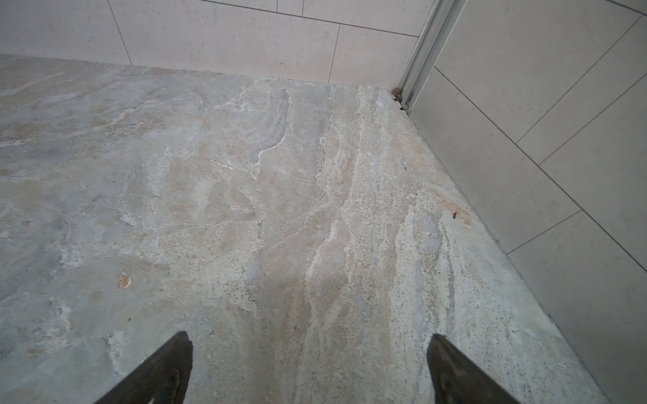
**Tell me whether point x=119, y=184 is closer to the camera than point x=525, y=85. Return a boolean.**
True

**How far into the scene is point x=577, y=277, counting from the camera, in cm?**
Its depth is about 21.8 centimeters.

**Estimate the camera's range to point x=157, y=263. I need it in cm.**
Estimated at 17.0 centimeters.

**What's the camera depth reading for point x=357, y=302, in cm?**
It's roughly 18.0 centimeters from the lens.

**How far is point x=525, y=85 to point x=157, y=263, in cm?**
I get 40.9 centimeters.

